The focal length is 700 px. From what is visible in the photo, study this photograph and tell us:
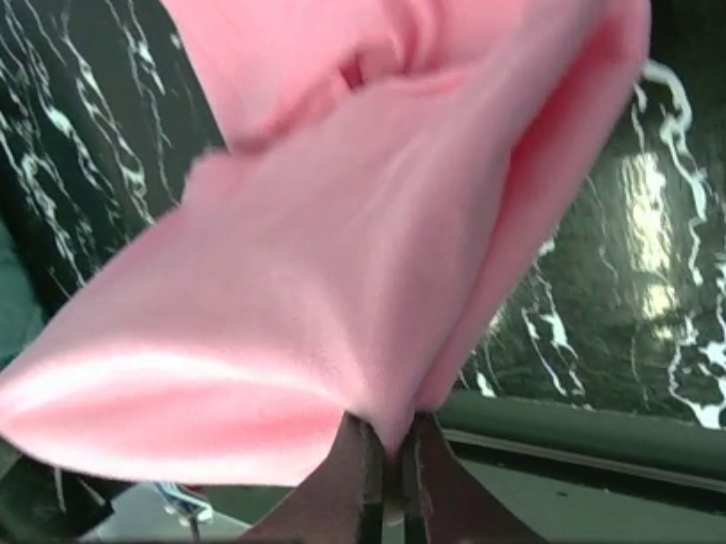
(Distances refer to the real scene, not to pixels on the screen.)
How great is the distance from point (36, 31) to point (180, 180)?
0.141 metres

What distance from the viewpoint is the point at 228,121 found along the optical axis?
13.91 inches

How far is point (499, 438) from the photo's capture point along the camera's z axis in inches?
13.65

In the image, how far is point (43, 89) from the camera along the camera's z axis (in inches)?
19.14

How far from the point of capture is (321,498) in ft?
0.294

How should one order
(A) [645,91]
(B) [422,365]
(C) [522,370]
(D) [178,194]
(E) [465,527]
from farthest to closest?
(D) [178,194], (C) [522,370], (A) [645,91], (B) [422,365], (E) [465,527]

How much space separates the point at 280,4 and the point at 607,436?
237 millimetres

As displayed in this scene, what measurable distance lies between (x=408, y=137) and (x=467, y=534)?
19.1 cm

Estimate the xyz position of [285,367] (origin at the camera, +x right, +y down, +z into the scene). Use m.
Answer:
(-0.016, 0.020, 0.148)

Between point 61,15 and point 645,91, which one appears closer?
point 645,91

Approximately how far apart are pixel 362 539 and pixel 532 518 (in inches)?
12.00

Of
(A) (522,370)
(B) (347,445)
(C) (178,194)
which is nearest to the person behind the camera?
(B) (347,445)

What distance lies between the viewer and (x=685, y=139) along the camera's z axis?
0.748 ft

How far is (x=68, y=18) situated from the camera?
1.413 feet

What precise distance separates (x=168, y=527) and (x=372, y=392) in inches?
25.37

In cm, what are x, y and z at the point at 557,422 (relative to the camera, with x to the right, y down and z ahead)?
(9.1, 7.0, 31.6)

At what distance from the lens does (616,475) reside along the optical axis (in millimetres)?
307

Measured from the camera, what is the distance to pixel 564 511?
1.091 feet

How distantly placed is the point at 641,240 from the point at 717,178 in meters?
0.036

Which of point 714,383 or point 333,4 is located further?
point 333,4

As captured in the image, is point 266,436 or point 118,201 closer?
point 266,436

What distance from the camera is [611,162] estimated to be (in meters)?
0.248

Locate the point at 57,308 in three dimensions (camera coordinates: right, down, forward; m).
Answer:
(-0.272, 0.033, 0.637)
